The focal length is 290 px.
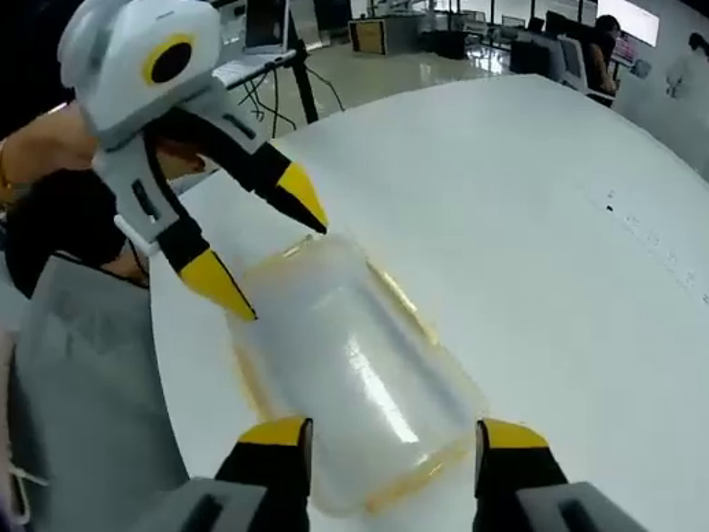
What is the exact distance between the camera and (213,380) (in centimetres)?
23.8

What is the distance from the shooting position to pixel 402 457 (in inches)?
6.90

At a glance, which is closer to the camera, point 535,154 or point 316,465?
point 316,465

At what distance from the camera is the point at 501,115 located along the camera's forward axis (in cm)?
47.0

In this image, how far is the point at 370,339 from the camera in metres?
0.24

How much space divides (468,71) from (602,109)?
119.96 inches

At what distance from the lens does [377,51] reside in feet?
11.69

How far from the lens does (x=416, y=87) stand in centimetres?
248.4

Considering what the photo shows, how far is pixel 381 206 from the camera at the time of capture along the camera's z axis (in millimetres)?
338

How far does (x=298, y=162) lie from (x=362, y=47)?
4.74m

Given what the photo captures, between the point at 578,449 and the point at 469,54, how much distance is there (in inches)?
203.48

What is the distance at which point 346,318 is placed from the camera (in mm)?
255

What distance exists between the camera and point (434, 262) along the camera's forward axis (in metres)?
0.28

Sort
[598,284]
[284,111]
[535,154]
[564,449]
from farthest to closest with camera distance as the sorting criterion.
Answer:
[284,111] > [535,154] > [598,284] > [564,449]

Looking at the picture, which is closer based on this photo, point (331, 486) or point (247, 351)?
point (331, 486)

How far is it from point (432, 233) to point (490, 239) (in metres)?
0.06

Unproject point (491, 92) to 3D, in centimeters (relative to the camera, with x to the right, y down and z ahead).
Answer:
(32.3, -44.2, 56.4)

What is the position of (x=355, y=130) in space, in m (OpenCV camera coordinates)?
(-0.003, -0.243, 0.479)

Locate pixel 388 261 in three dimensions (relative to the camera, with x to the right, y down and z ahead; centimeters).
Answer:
(3.4, -0.5, 28.6)

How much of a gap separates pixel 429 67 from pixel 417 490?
401.6cm

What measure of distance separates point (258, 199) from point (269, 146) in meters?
0.25

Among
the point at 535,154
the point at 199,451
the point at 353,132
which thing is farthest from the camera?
the point at 353,132

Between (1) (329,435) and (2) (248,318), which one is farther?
(1) (329,435)
